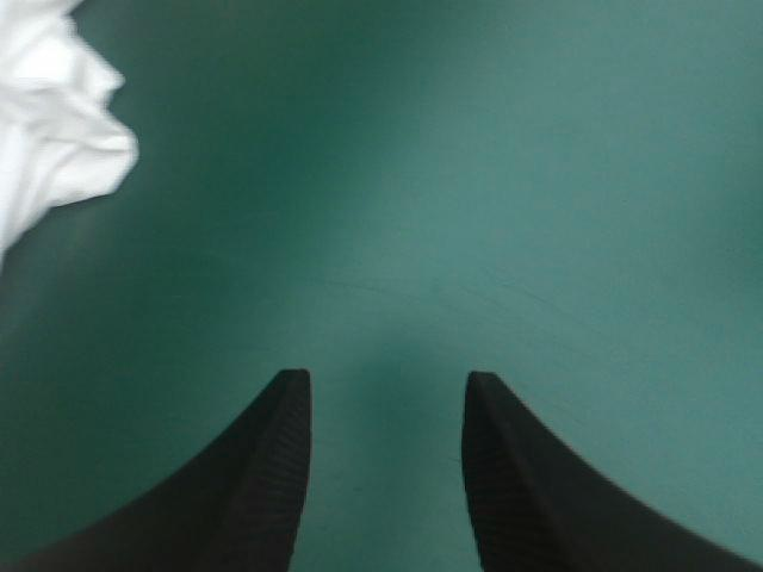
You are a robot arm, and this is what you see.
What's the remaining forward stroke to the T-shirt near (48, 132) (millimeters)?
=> About 249 mm.
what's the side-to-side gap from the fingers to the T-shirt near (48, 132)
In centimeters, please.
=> Left: 19.7 cm.
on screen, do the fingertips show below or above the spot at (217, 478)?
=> Above.
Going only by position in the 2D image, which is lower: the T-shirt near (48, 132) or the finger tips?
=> The finger tips.
